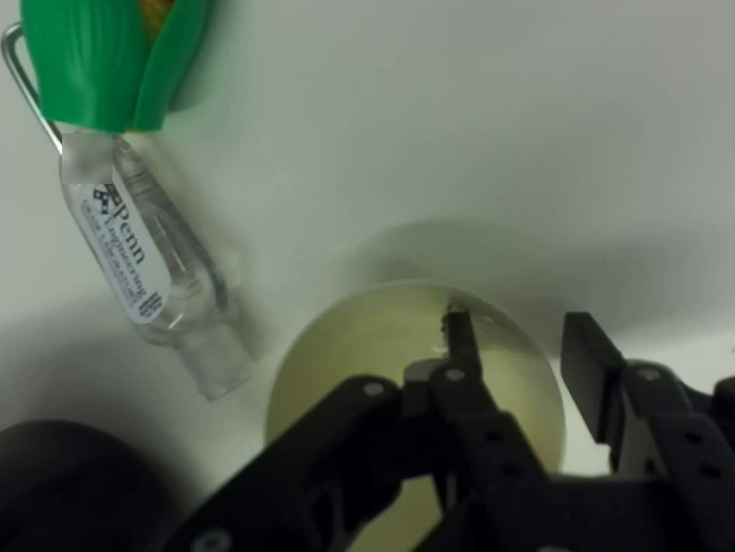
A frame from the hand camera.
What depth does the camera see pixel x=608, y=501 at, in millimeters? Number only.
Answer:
88
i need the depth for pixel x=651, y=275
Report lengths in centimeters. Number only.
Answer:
16.6
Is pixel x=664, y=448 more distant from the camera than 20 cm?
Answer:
no
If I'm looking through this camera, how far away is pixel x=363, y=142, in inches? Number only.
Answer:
7.1
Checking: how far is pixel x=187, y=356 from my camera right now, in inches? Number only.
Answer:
7.5
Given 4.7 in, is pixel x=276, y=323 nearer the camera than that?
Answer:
no
